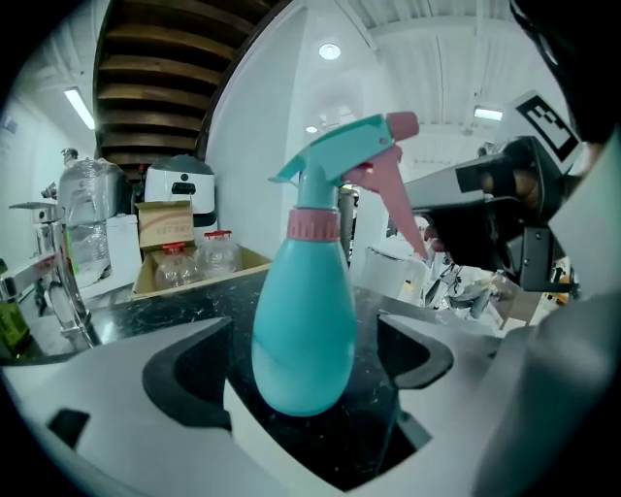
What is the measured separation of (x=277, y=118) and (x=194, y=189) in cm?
71.6

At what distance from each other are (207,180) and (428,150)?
13.476 ft

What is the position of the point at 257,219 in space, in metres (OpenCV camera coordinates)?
(-0.281, -0.147, 0.747)

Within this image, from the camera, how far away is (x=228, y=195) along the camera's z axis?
100.8 cm

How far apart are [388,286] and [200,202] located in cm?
119.4

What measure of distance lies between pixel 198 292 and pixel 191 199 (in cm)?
89.1

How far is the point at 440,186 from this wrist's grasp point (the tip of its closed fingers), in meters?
0.139

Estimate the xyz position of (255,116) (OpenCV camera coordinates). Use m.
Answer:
(-0.337, -0.807, 0.692)

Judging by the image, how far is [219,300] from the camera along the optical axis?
0.225m

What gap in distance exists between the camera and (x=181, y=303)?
0.192 meters

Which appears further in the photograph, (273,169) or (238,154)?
(238,154)

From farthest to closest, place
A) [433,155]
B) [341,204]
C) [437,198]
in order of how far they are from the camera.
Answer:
[433,155], [341,204], [437,198]

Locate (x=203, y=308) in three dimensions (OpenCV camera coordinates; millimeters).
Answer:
(-172, 98, 195)

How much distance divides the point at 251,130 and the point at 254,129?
0.135 feet

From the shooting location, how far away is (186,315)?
169mm

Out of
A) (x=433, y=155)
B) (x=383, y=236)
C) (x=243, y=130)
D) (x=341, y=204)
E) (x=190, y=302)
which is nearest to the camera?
(x=190, y=302)

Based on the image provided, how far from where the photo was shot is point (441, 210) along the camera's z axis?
9.2 centimetres

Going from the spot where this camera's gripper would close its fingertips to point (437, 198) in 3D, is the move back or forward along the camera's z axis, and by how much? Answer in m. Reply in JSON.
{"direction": "back", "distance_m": 0.020}

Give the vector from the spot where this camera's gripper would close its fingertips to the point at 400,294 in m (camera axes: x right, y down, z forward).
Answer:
(0.287, 0.102, 0.314)

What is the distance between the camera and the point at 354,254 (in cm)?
135.5

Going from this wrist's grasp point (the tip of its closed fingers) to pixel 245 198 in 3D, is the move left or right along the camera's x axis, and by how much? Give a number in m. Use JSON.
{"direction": "left", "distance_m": 0.406}

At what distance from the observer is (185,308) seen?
0.602ft

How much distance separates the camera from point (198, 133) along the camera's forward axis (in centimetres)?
115.2

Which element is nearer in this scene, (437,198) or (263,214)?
(437,198)

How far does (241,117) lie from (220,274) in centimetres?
113.1

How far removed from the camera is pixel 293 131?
55.2 cm
